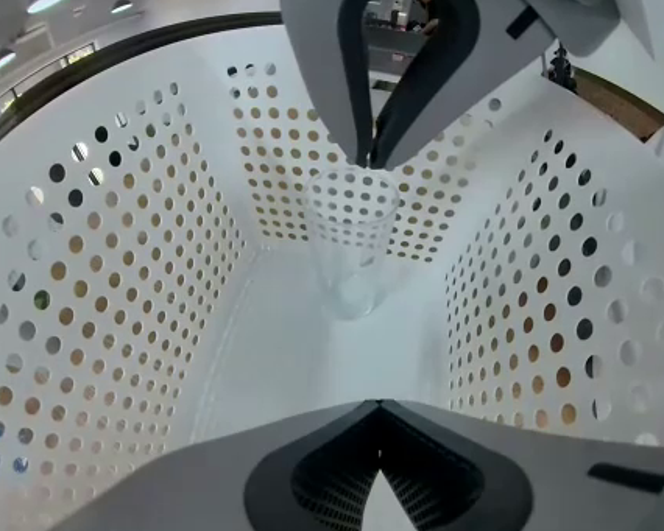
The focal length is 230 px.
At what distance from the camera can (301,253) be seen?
1.045ft

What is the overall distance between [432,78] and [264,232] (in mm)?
270

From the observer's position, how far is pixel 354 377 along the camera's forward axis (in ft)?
0.717

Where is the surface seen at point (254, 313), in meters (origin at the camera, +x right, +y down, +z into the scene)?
(-0.092, 0.056, 0.277)

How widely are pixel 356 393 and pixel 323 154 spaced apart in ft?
0.753

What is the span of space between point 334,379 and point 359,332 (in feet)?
0.182

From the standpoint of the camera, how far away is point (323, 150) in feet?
0.693

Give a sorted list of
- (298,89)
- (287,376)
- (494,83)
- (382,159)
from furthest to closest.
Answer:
(287,376) → (298,89) → (382,159) → (494,83)

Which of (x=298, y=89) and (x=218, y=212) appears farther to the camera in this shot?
(x=218, y=212)

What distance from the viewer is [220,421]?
0.208 m

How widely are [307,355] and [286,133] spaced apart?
0.714 feet

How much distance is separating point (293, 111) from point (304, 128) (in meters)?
0.018

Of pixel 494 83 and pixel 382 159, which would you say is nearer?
pixel 494 83

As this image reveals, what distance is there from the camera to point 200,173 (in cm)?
21.9

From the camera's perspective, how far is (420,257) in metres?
0.256

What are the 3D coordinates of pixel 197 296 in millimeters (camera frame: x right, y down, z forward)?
(-137, 29, 229)

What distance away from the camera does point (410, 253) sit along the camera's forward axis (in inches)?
10.06

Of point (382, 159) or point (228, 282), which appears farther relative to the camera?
point (228, 282)

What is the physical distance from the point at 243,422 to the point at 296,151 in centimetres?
26.7

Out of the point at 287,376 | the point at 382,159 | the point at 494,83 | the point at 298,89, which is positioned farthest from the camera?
the point at 287,376

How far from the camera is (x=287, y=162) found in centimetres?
22.8

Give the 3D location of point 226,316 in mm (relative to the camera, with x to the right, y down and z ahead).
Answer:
(-125, 58, 272)

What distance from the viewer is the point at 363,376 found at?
0.218 m
